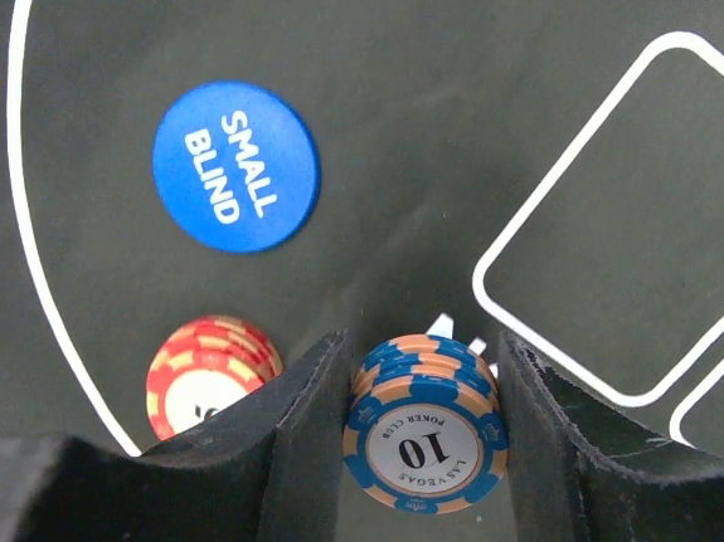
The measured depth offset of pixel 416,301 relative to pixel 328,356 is 44 mm.
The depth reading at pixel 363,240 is 165 mm.
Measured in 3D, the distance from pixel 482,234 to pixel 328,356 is 63 mm.
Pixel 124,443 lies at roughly 199 mm from the camera.
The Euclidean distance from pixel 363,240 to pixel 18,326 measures 120 mm.
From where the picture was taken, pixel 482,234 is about 158 mm away.
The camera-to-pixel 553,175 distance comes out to 150 mm.
